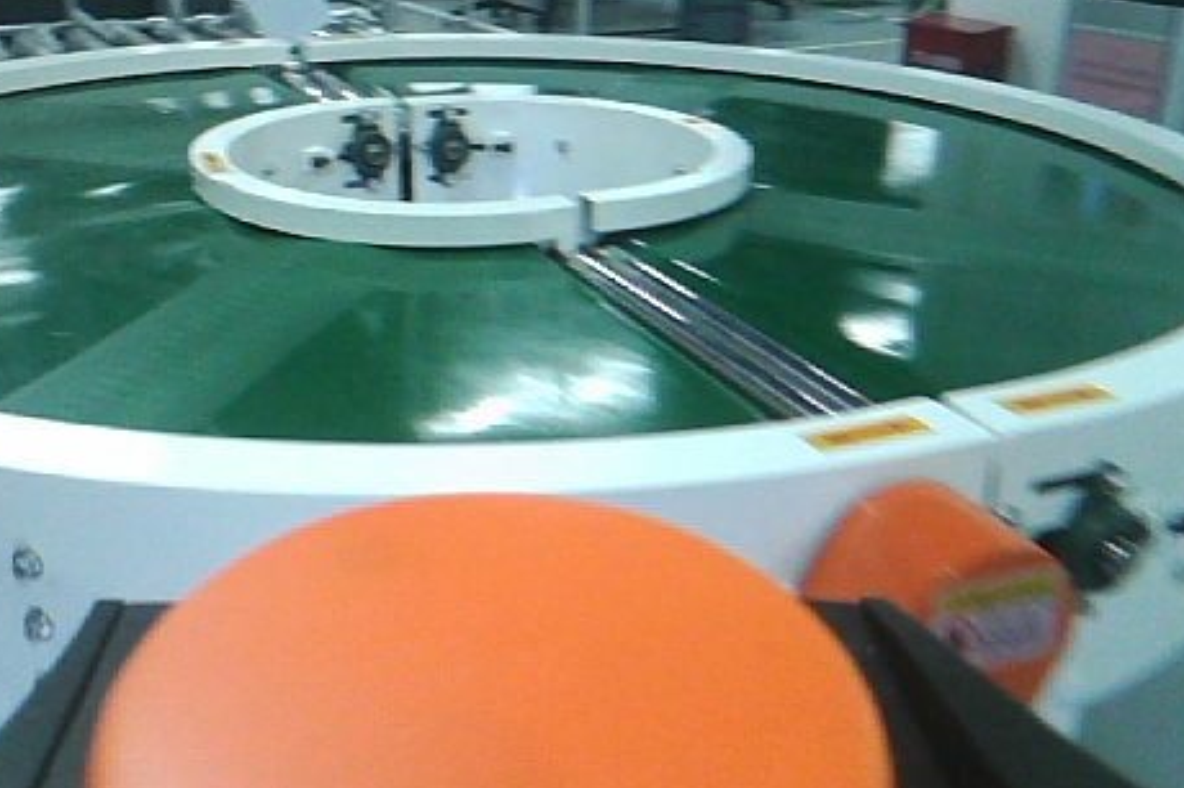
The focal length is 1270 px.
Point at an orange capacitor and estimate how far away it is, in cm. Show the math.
Position in the image: (492, 742)
Endpoints: (91, 754), (889, 754)
Size in pixels = 889 - 91 = 798 px
True size ≈ 5.3 cm
Distance = focal length * true size / size in pixels = 1270 * 5.3 / 798 = 8.4 cm
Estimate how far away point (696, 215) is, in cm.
127.5
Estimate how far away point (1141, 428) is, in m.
0.811
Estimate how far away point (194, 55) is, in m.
2.007
